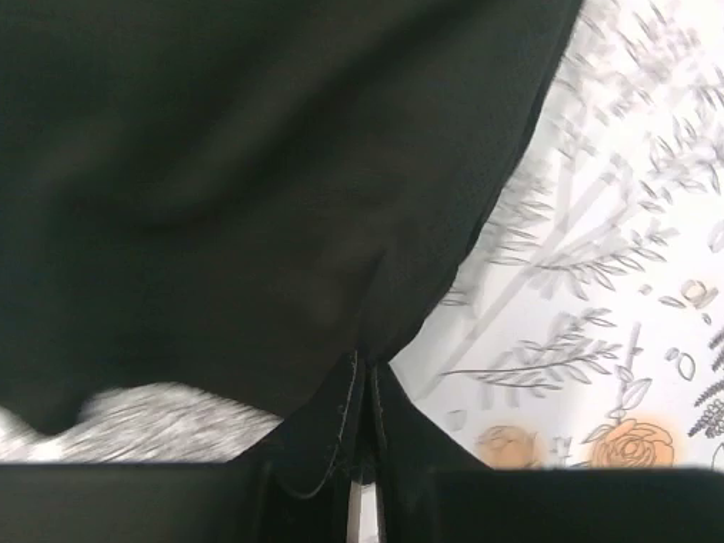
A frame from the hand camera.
Operator: What distance is there between the surface at (362, 2) and the surface at (456, 33)?
Robot: That's roughly 0.024 meters.
Operator: Could you estimate how far the surface at (293, 313) is from the camera?
Robot: It's 0.161 meters away.
Operator: Compute the depth of the surface at (469, 93) in camera coordinates.
Robot: Estimated at 0.144 meters.
Operator: More than 0.06 meters between the camera and the surface at (456, 33)?
Robot: yep
Operator: If I'm looking through this camera, how far away is the surface at (362, 2)?
Robot: About 0.132 meters.
Operator: what depth is the surface at (537, 322) at
Robot: Somewhere near 0.164 meters.
Operator: Report the depth value at the surface at (312, 215).
Robot: That's 0.154 meters.
Operator: What's the z-distance of the surface at (299, 419) from the camera?
Robot: Maybe 0.097 meters.
